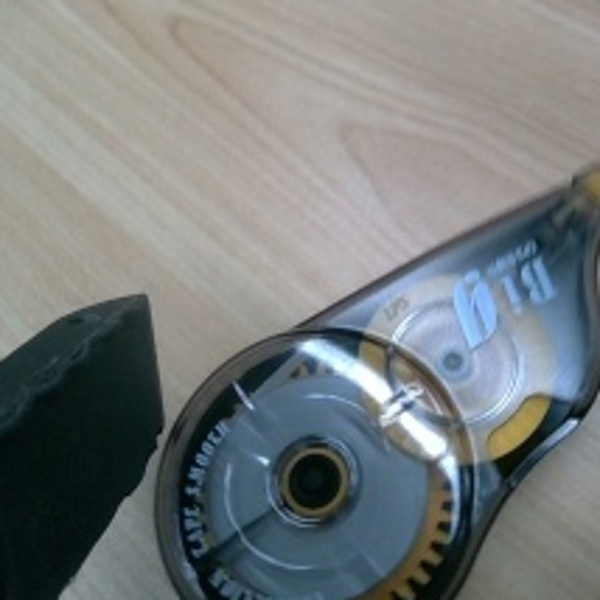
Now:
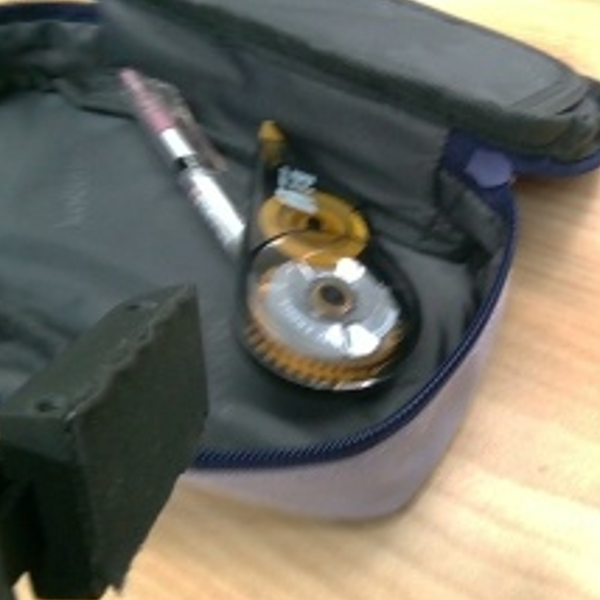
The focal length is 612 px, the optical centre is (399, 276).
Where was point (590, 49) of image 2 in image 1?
out of view
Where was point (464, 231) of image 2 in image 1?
out of view
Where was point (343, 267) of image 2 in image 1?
out of view
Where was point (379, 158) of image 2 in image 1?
out of view
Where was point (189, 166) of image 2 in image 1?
out of view
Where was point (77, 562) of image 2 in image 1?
on the gripper
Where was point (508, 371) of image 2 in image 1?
out of view
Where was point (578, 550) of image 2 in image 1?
out of view
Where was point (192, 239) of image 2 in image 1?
out of view
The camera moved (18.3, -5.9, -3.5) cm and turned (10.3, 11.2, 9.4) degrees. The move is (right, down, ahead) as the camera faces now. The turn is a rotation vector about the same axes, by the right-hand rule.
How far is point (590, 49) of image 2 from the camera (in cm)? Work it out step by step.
Same point in image 1: out of view, so can't triangulate
Depth ≈ 26.5 cm
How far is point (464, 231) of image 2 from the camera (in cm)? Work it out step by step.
Same point in image 1: out of view, so can't triangulate
Depth ≈ 18.8 cm
